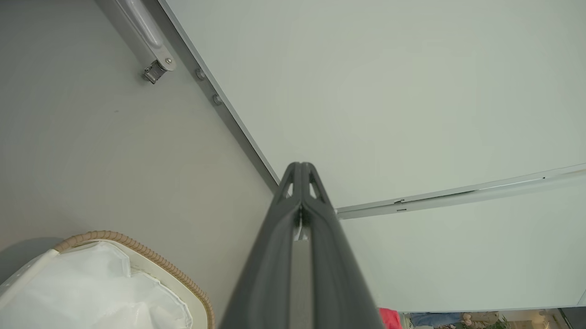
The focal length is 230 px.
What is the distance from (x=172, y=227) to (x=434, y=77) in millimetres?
739

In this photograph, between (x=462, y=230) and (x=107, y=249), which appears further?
(x=462, y=230)

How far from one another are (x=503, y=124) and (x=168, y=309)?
89.4cm

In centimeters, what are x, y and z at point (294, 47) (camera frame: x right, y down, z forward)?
(0.6, -30.1, 57.1)

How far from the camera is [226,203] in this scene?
0.72 meters

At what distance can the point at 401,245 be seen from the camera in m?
1.01

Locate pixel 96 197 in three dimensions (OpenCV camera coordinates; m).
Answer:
(-0.369, 0.062, 0.418)

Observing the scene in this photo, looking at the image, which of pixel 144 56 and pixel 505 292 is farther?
pixel 505 292

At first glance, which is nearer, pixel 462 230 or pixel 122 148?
pixel 122 148

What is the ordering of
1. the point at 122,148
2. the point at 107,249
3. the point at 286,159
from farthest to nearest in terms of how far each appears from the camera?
the point at 286,159 > the point at 122,148 > the point at 107,249

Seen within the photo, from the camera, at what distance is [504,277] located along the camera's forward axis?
1035mm

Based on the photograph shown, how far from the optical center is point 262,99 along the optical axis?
68.0 cm

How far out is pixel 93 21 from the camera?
464mm

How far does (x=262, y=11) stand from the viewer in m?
0.53

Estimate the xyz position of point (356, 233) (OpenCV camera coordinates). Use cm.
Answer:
(28.4, 31.0, 102.0)

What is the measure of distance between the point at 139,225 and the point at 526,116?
97.7cm

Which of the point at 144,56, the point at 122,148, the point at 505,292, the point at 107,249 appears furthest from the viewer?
the point at 505,292

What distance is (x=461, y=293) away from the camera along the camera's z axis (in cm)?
118.5

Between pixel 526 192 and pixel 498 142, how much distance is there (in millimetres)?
262

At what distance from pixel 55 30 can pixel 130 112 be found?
0.20m

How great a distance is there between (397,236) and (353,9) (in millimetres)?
882

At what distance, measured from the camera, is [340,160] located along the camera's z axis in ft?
2.54

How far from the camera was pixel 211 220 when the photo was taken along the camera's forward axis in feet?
2.13
